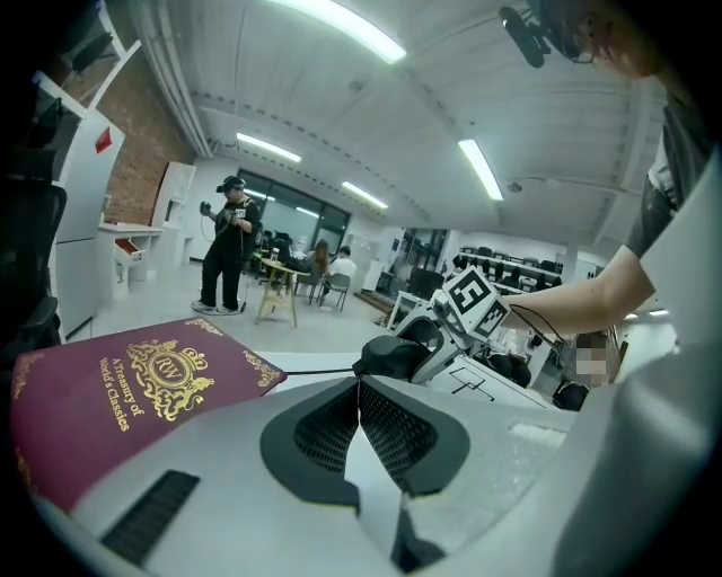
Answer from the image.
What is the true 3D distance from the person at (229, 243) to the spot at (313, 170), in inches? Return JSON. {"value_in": 124.0}
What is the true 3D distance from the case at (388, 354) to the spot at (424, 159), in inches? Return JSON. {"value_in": 118.4}
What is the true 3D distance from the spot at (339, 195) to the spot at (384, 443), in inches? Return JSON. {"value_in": 209.2}
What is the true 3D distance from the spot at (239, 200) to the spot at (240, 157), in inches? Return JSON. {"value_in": 129.7}
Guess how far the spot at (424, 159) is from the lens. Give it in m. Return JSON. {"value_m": 2.173}
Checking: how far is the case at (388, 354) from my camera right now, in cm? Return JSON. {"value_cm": 22.9}
